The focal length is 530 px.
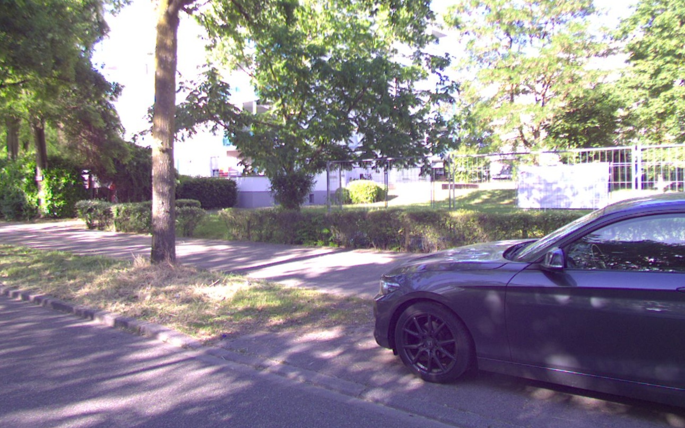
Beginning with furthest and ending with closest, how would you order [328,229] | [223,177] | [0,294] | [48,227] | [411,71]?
[223,177]
[48,227]
[411,71]
[328,229]
[0,294]

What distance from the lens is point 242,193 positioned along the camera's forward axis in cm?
3086

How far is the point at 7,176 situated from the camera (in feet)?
79.2

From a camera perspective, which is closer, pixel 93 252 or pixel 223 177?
pixel 93 252

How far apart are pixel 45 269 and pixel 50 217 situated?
584 inches

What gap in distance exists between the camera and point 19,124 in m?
24.1

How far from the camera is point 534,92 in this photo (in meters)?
27.9

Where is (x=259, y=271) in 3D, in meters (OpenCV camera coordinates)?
(-1.51, 1.01, 9.54)

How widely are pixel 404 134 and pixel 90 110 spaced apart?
13.6 meters

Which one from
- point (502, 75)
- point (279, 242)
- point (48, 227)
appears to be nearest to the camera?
point (279, 242)

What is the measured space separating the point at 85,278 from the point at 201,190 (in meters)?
20.1

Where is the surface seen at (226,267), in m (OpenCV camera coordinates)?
(-2.23, 0.99, 10.13)

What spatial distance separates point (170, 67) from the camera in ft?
26.8

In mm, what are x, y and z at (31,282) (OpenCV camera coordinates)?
(-5356, 1141, 8892)

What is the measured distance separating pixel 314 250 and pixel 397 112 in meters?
5.36

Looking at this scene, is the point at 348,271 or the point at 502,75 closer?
the point at 348,271

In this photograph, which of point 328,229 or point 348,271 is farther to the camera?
point 328,229

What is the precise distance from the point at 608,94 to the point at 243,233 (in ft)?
59.6

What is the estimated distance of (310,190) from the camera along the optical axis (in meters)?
16.9

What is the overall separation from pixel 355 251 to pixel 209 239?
5738mm

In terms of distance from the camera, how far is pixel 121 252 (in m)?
13.1

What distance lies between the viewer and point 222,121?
61.8 feet

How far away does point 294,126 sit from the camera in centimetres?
1542
